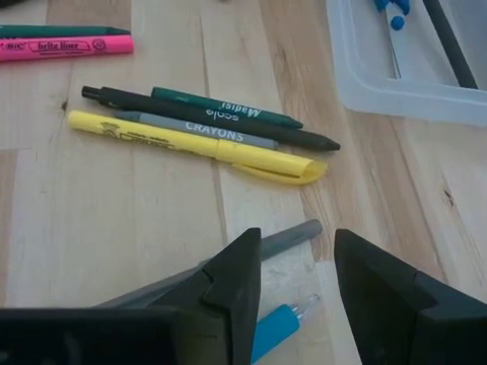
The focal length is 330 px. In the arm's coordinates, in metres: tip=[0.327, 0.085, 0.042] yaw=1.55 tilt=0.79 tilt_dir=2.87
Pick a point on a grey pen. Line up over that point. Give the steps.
Grey pen: at (277, 240)
Going straight down, the gripper lands at: (260, 268)
Offset right in the image ≈ 0.009 m
Offset up in the image ≈ 0.014 m
Image right, in the arm's axes = (cos(yaw), sin(yaw)) = (cos(1.55), sin(1.55)) = (0.021, 1.000)
Image up, in the arm's axes = (-sin(yaw), cos(yaw)) = (-1.000, 0.021)
Move = offset right × image right + offset up × image up = 0.009 × (0.021, 1.000) + 0.014 × (-1.000, 0.021) = (-0.014, 0.009) m
Target = tip + move = (0.327, 0.085) + (-0.014, 0.009) = (0.313, 0.094) m
Length of the move = √((-0.014)² + 0.009²) = 0.017 m
Lined up to begin with (within 0.02 m)? 0.017 < 0.02, so yes
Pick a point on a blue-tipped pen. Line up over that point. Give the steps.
Blue-tipped pen: at (277, 326)
Going straight down, the gripper lands at: (260, 268)
Offset right in the image ≈ 0.007 m
Offset up in the image ≈ -0.027 m
Image right, in the arm's axes = (cos(yaw), sin(yaw)) = (cos(1.55), sin(1.55)) = (0.021, 1.000)
Image up, in the arm's axes = (-sin(yaw), cos(yaw)) = (-1.000, 0.021)
Move = offset right × image right + offset up × image up = 0.007 × (0.021, 1.000) + (-0.027) × (-1.000, 0.021) = (0.027, 0.006) m
Target = tip + move = (0.327, 0.085) + (0.027, 0.006) = (0.354, 0.091) m
Length of the move = √(0.027² + 0.006²) = 0.028 m
Lined up to begin with (within 0.02 m)? 0.028 ≥ 0.02, so no
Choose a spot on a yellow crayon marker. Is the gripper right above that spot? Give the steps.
Yellow crayon marker: at (191, 145)
Going straight down, the gripper lands at: (260, 268)
Offset right in the image ≈ -0.039 m
Offset up in the image ≈ 0.061 m
Image right, in the arm's axes = (cos(yaw), sin(yaw)) = (cos(1.55), sin(1.55)) = (0.021, 1.000)
Image up, in the arm's axes = (-sin(yaw), cos(yaw)) = (-1.000, 0.021)
Move = offset right × image right + offset up × image up = -0.039 × (0.021, 1.000) + 0.061 × (-1.000, 0.021) = (-0.062, -0.038) m
Target = tip + move = (0.327, 0.085) + (-0.062, -0.038) = (0.265, 0.047) m
Length of the move = √((-0.062)² + (-0.038)²) = 0.073 m
Lined up (within 0.02 m)? 0.073 ≥ 0.02, so no
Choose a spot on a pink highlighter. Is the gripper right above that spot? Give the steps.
Pink highlighter: at (39, 46)
Going straight down, the gripper lands at: (260, 268)
Offset right in the image ≈ -0.122 m
Offset up in the image ≈ 0.108 m
Image right, in the arm's axes = (cos(yaw), sin(yaw)) = (cos(1.55), sin(1.55)) = (0.021, 1.000)
Image up, in the arm's axes = (-sin(yaw), cos(yaw)) = (-1.000, 0.021)
Move = offset right × image right + offset up × image up = -0.122 × (0.021, 1.000) + 0.108 × (-1.000, 0.021) = (-0.111, -0.120) m
Target = tip + move = (0.327, 0.085) + (-0.111, -0.120) = (0.216, -0.035) m
Length of the move = √((-0.111)² + (-0.120)²) = 0.163 m
Lined up (within 0.02 m)? 0.163 ≥ 0.02, so no
